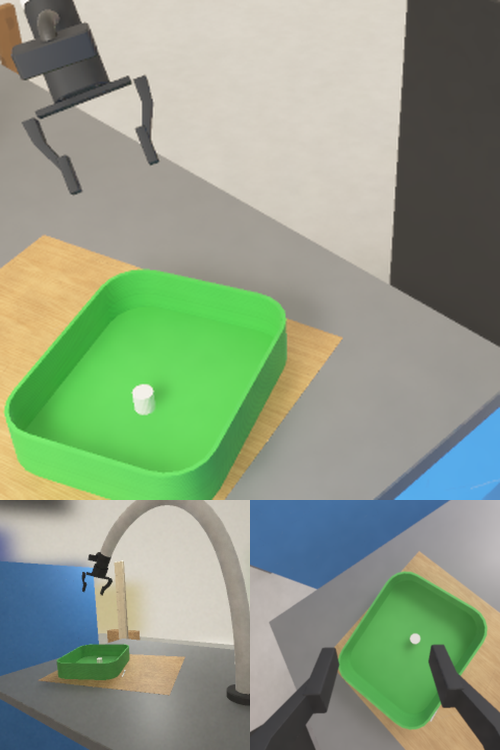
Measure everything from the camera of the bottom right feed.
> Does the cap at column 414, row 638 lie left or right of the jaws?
Pretty sure it's right.
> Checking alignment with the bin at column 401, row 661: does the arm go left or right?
Hmm, right.
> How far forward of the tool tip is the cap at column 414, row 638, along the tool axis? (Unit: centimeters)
About 21.1 cm along the axis.
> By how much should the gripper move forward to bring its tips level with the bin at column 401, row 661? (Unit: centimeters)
20.1 cm along the approach axis.
